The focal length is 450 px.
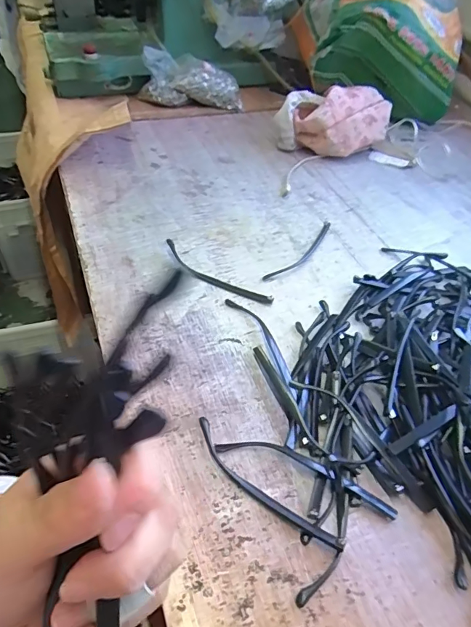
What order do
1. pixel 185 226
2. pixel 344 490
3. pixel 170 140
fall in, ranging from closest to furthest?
pixel 344 490 < pixel 185 226 < pixel 170 140

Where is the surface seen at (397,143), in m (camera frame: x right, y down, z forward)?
(0.267, -0.281, 0.747)

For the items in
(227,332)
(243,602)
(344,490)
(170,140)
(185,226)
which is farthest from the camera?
(170,140)

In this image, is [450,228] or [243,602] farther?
[450,228]

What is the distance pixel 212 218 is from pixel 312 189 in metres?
0.167

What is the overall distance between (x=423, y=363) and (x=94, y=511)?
317 mm

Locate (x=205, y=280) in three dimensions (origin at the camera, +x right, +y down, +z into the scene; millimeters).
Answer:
(-34, -36, 487)

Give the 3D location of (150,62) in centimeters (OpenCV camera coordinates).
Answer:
(-14.2, -41.4, 73.6)

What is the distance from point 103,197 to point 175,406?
331mm

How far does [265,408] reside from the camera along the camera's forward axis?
382mm

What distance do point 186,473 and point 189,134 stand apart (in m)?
0.565

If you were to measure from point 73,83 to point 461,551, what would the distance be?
81.7cm

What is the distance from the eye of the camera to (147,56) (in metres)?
0.728

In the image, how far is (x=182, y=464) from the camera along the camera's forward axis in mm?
342

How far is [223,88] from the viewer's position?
2.542ft

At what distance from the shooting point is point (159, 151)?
2.214ft

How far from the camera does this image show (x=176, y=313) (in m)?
0.446

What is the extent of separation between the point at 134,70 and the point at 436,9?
0.487 m

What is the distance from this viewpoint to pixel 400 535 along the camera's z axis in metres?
0.321

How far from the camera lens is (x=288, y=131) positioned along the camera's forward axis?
0.673 metres

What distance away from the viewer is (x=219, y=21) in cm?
74.8

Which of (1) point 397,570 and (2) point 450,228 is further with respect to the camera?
(2) point 450,228
